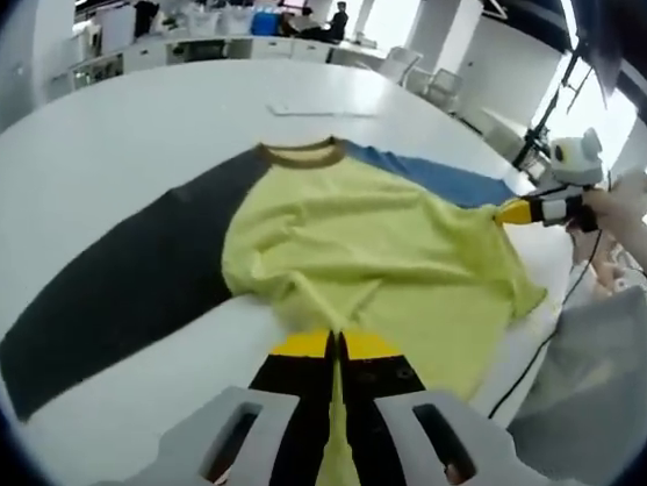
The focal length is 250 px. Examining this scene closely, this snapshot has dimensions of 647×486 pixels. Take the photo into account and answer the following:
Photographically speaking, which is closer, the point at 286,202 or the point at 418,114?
the point at 286,202

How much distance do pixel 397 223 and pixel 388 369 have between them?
223 mm

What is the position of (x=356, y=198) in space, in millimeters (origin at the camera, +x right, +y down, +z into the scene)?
(38, -53, 285)

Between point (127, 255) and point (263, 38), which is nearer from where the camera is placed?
point (127, 255)

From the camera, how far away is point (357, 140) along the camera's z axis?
0.415m

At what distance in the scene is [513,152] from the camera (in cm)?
155.0

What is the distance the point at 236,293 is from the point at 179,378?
84 mm

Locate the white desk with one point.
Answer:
(92, 128)

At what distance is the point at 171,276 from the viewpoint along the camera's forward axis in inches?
7.07

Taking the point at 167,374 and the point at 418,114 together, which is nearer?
the point at 167,374

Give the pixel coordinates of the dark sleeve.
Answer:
(115, 285)

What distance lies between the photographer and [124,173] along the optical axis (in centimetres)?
23.6

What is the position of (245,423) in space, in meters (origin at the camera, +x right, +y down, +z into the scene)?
(-0.023, 0.053, 0.055)

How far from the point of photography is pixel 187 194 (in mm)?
239

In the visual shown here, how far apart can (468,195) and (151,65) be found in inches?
92.45

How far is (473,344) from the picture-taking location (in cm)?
18.9

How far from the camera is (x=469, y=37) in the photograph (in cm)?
262.0

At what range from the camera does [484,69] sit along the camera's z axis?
3082mm

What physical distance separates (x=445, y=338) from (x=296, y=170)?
0.847 feet

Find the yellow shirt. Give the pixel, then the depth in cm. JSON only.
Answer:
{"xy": [382, 261], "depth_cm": 22.7}
